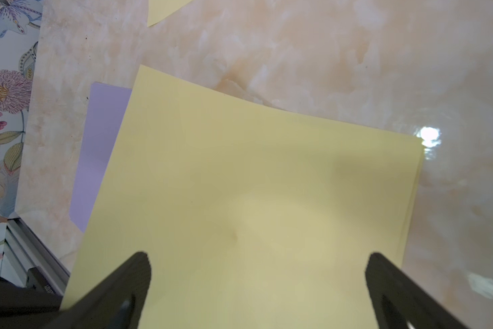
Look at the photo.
- gripper approach distance the purple sheet @ (109, 97): 24.8 cm
- the purple sheet @ (109, 97) lateral displacement from the jaws: left: 21.3 cm
